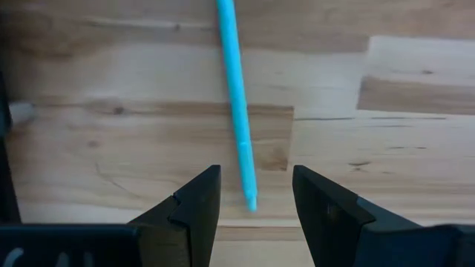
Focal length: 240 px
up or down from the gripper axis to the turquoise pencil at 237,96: up
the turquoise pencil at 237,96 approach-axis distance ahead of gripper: 4cm
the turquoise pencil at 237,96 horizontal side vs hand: left
